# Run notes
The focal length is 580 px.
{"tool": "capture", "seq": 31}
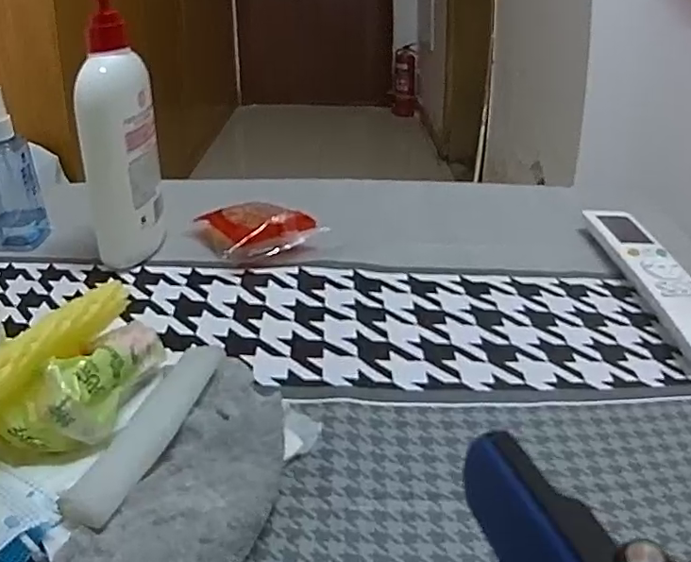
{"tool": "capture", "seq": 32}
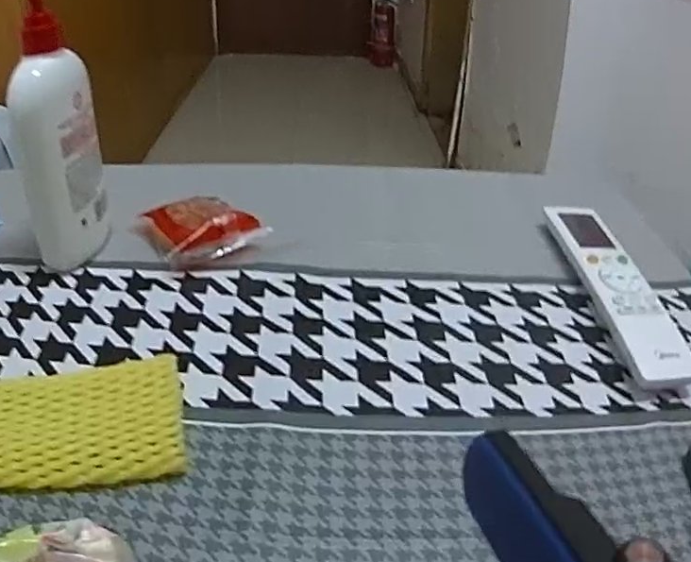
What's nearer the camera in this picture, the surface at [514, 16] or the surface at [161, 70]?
That would be the surface at [514, 16].
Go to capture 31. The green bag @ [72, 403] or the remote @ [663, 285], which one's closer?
It's the green bag.
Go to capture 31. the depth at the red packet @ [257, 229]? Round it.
38 centimeters, roughly.
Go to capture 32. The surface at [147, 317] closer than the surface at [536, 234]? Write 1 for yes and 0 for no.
1
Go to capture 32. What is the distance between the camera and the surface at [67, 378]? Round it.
Its depth is about 26 centimeters.
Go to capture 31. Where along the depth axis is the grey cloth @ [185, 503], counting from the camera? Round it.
It's about 20 centimeters away.
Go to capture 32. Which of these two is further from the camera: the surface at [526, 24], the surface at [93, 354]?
The surface at [526, 24] sits farther back.
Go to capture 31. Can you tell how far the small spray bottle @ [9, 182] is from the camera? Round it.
Somewhere near 38 centimeters.
